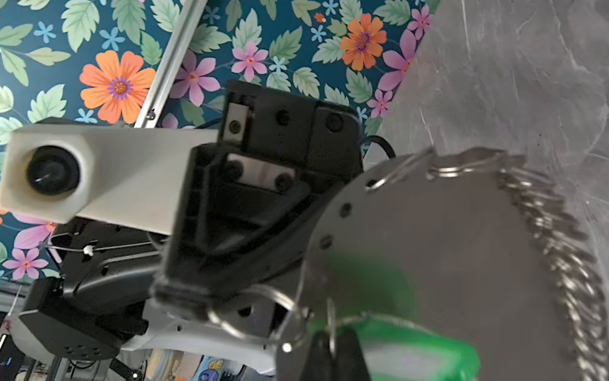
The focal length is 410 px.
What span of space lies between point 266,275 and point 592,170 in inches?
16.06

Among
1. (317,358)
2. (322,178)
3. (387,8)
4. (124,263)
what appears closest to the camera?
(317,358)

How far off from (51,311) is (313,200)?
298 millimetres

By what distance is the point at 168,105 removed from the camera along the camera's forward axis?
0.734 m

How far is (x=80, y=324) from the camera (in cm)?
38.5

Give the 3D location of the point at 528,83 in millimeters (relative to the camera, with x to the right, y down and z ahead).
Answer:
(286, -127, 489)

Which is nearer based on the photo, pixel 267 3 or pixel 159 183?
pixel 159 183

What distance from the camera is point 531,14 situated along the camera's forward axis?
0.505 meters

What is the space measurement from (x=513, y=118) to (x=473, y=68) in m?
0.118

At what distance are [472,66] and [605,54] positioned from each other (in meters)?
0.196

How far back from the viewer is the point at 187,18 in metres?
0.648

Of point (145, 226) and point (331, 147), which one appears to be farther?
point (145, 226)

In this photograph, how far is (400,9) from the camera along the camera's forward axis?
75.7 centimetres

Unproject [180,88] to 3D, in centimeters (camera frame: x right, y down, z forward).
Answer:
(-21.6, -17.4, 72.6)

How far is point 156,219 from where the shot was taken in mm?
197

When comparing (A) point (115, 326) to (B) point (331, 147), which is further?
(A) point (115, 326)

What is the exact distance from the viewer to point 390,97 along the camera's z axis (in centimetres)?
83.5

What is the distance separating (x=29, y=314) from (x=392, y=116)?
58.2 centimetres

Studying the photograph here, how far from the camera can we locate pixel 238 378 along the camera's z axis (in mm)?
1001

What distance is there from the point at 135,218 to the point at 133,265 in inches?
6.82

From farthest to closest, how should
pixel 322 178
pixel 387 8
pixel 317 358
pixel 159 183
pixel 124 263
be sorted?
pixel 387 8 → pixel 124 263 → pixel 159 183 → pixel 322 178 → pixel 317 358

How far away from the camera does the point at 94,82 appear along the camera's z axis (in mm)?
686

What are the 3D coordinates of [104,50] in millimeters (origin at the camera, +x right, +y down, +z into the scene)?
(-324, -217, 668)
